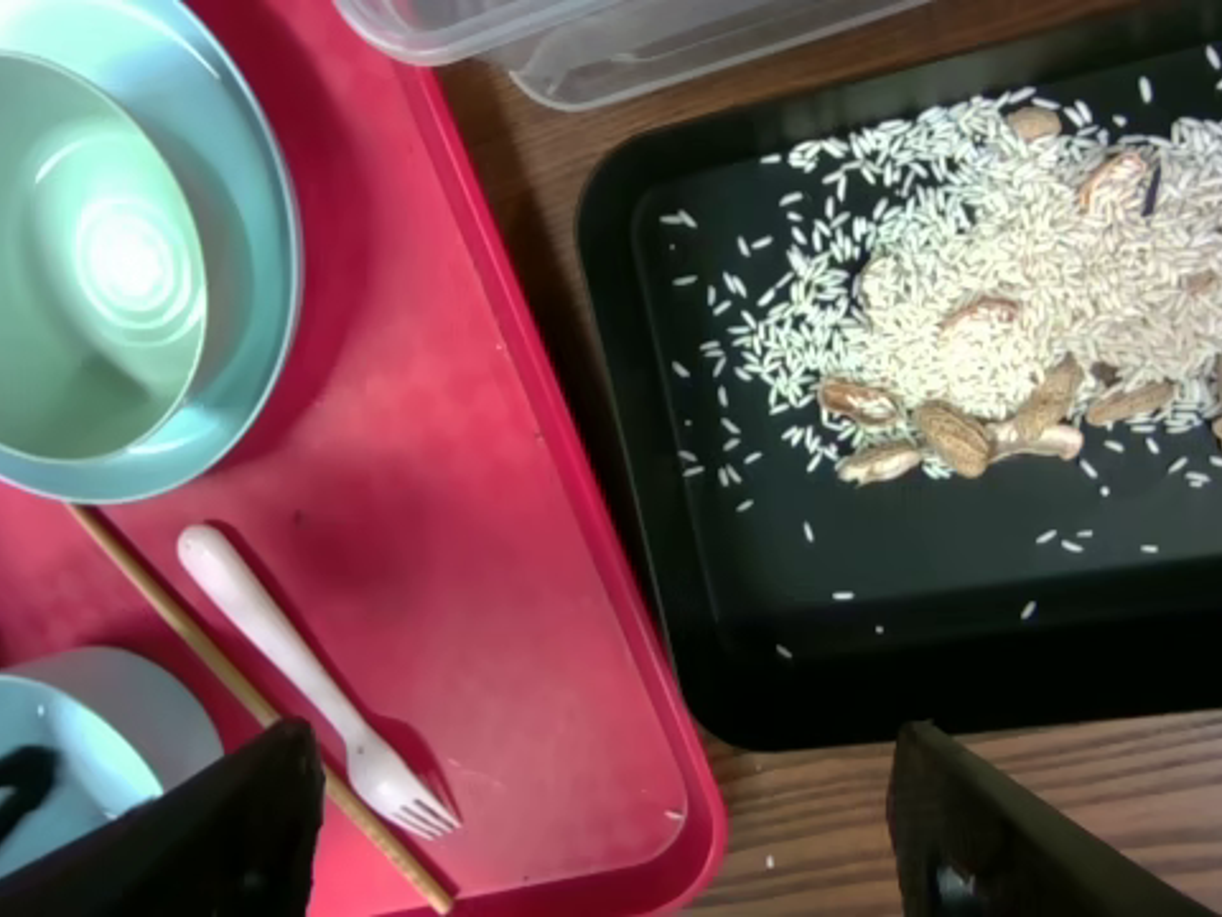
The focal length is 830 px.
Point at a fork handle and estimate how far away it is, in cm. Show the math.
Position in the image: (217, 569)
Endpoints: (187, 531), (363, 742)
Apparent span = sqrt((363 - 187)^2 + (742 - 531)^2) = 275 px
Physical span ≈ 10.5 cm
Depth = focal length * physical span / apparent span = 830 * 10.5 / 275 = 31.7 cm
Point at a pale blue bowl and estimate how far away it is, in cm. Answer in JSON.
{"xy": [138, 47], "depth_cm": 25.5}
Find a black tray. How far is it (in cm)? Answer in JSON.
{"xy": [1146, 640], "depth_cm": 26.1}
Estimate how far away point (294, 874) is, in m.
0.087
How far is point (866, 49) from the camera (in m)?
0.233
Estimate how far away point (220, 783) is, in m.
0.074
